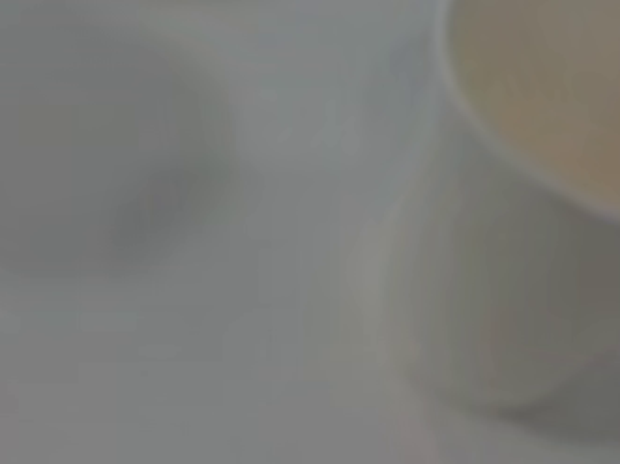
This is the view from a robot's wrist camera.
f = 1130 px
The distance from the camera to the spot at pixel x=193, y=191 is 27 cm.
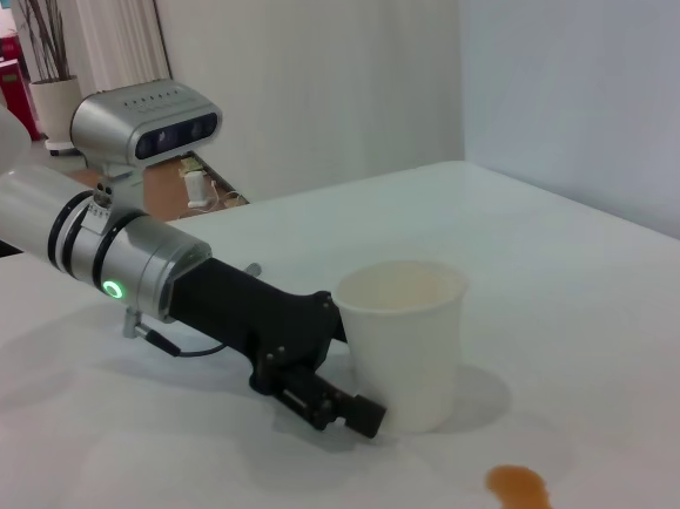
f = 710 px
The distance from the camera to the spot at pixel x=256, y=479 is 37 cm.
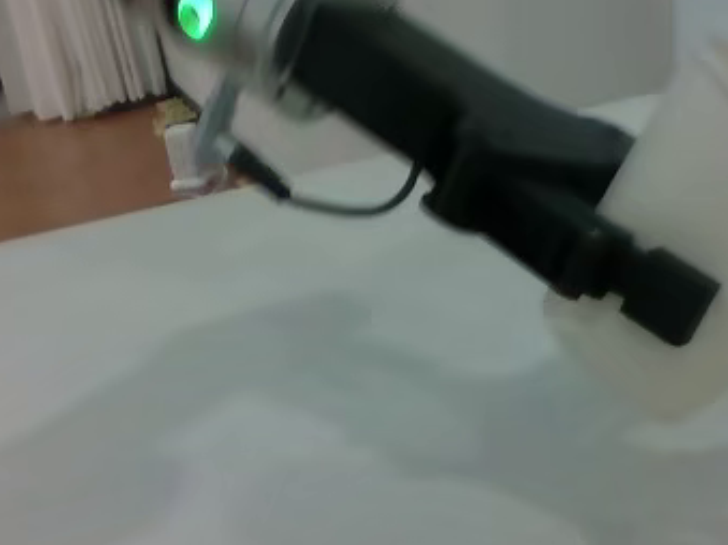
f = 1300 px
The distance from the camera to the wooden floor near x=9, y=170 is 297 cm.
